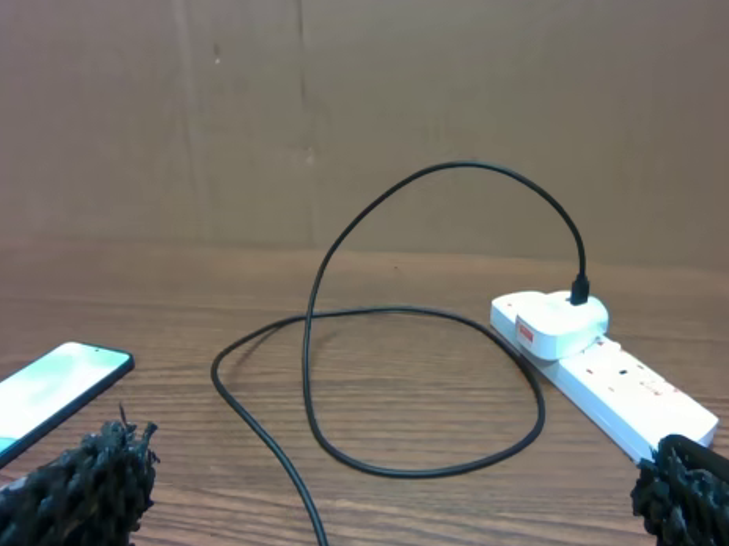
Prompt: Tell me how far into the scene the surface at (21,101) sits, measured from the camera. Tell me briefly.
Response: Close to 64.9 cm.

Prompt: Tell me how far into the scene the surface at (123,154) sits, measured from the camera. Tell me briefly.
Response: Close to 65.3 cm.

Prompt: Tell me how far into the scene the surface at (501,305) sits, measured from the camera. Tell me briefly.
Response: Close to 44.7 cm.

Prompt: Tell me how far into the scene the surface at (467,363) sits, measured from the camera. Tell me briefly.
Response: Close to 42.3 cm.

